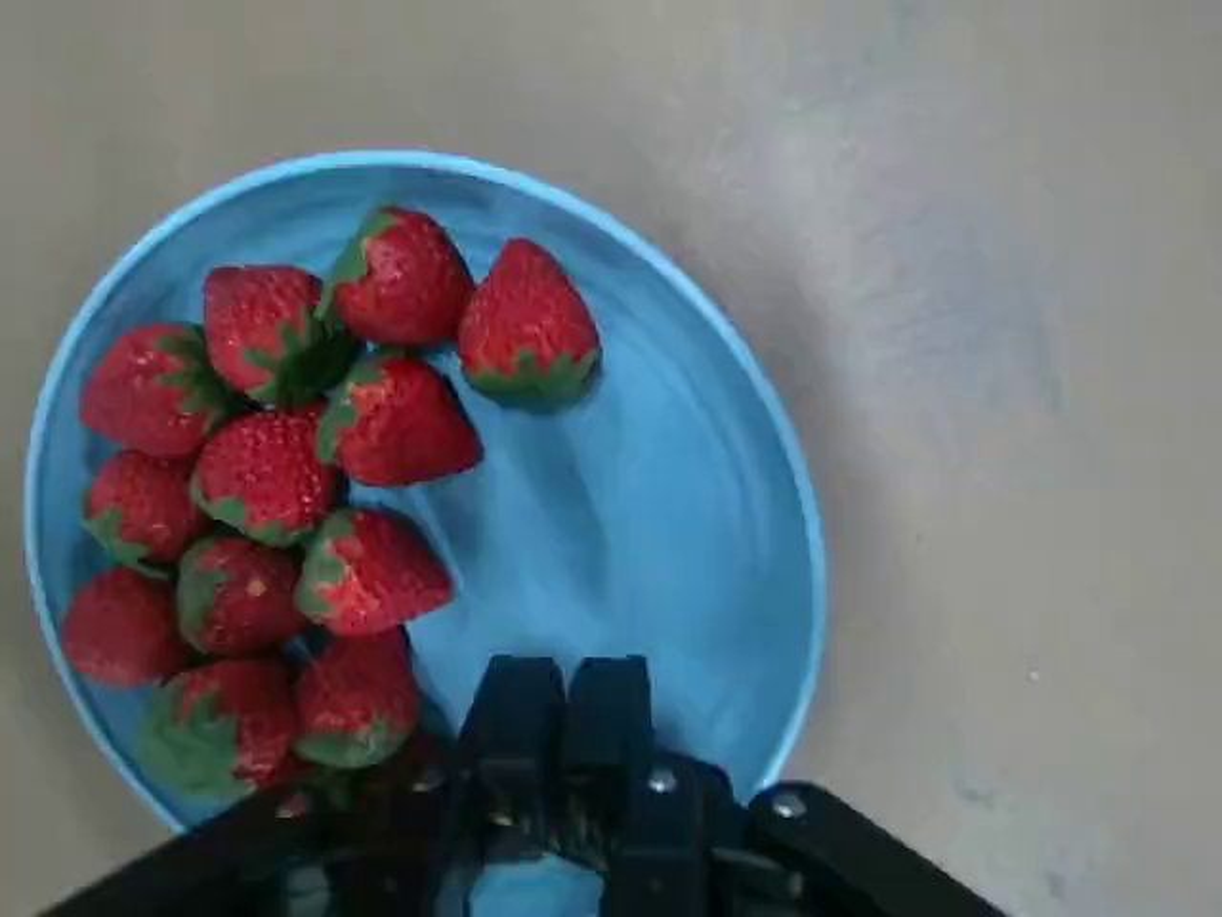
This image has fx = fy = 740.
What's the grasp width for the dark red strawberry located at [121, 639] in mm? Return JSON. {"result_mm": 29}
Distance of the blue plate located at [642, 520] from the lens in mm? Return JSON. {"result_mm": 185}
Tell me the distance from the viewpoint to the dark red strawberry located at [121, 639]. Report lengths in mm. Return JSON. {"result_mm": 181}
